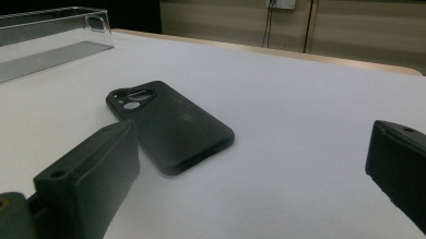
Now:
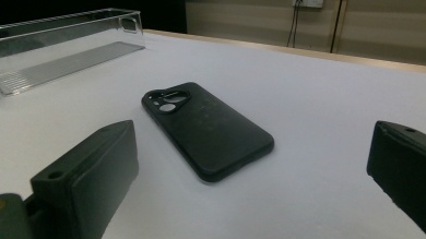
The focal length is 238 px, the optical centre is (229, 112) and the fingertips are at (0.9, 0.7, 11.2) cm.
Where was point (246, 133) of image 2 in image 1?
[207, 128]
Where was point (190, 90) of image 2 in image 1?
[156, 88]
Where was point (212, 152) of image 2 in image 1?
[173, 146]
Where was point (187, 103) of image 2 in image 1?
[151, 100]
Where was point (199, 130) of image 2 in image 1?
[161, 126]
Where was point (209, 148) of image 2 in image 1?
[170, 143]
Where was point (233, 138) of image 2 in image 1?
[194, 132]
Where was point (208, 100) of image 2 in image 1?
[172, 98]
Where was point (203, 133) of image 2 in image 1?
[165, 129]
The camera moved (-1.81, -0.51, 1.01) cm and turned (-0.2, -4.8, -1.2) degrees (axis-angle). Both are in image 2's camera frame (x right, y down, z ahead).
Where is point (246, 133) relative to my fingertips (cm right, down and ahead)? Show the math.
Match in image 1: (207, 128)
Lens distortion: small
Without the rotation = (207, 128) rotated by (0.2, 4.8, 1.2) degrees = (227, 127)
Shift in x = 227 - 246 = -19 px
Pixels from centre = 227 - 229 = -2 px
Depth = (focal length * move right - pixels from centre * move ahead) / shift = (238 * (-1.81) - (-2) * 1.01) / (-19) = (-430.78 - (-2.02)) / (-19) = -428.76 / (-19) = 22.6 cm
Right of the camera ≈ 1.5 cm
Down from the camera ≈ 2.1 cm
From the fingertips = (right, down, depth) - fingertips = (1.5, 2.1, 22.6) - (0.9, 0.7, 11.2) = (0.6, 1.4, 11.4) cm
Is that point where the fingertips would close? no
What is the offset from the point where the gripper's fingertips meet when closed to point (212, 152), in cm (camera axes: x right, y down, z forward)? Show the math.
Match in image 1: (173, 146)
Lens distortion: small
Without the rotation = (173, 146) rotated by (0.2, 4.8, 1.2) degrees = (193, 144)
Shift in x = 193 - 212 = -19 px
Pixels from centre = 193 - 229 = -36 px
Depth = (focal length * move right - pixels from centre * move ahead) / shift = (238 * (-1.81) - (-36) * 1.01) / (-19) = (-430.78 - (-36.36)) / (-19) = -394.42 / (-19) = 20.8 cm
Right of the camera = (x - centre x) * depth / focal length = (212 - 229) * 20.8 / 238 = -1.5 cm
Down from the camera = (y - centre y) * depth / focal length = (152 - 112) * 20.8 / 238 = 3.5 cm
From the fingertips = (right, down, depth) - fingertips = (-1.5, 3.5, 20.8) - (0.9, 0.7, 11.2) = (-2.4, 2.8, 9.6) cm
Is that point where the fingertips would close? no
